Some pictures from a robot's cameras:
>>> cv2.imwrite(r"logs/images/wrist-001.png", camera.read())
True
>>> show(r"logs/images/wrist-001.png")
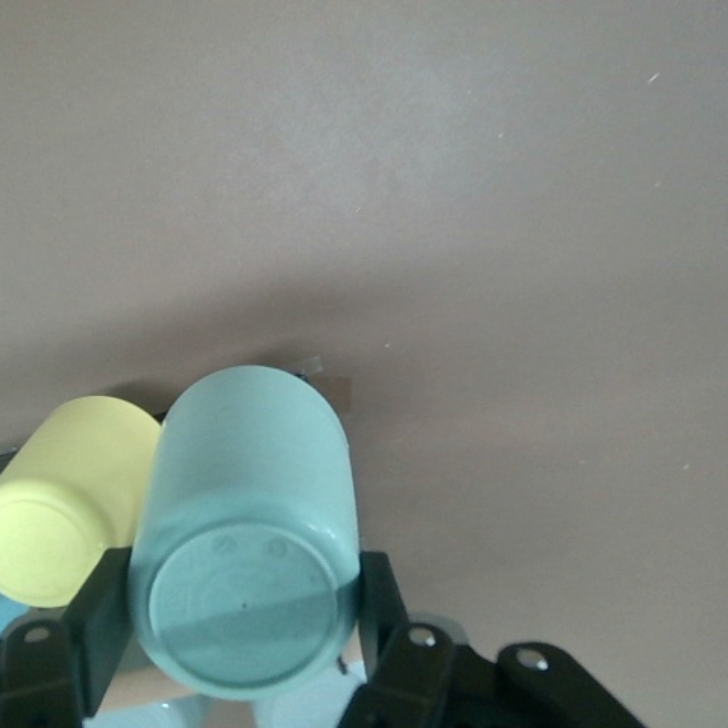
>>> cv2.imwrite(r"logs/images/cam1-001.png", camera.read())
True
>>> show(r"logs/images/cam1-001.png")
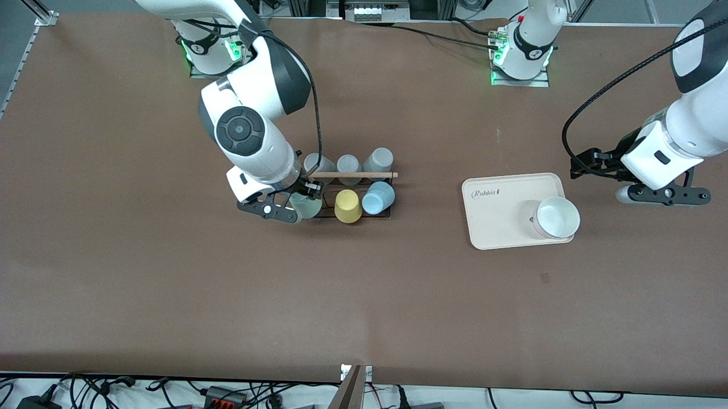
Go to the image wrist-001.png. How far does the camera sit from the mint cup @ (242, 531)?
~13.0 centimeters.
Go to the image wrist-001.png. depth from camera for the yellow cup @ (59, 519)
~22.3 centimeters.
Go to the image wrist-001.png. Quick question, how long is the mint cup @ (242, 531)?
~10.2 centimeters.
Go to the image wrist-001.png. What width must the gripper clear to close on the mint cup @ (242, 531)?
~5.3 centimeters.
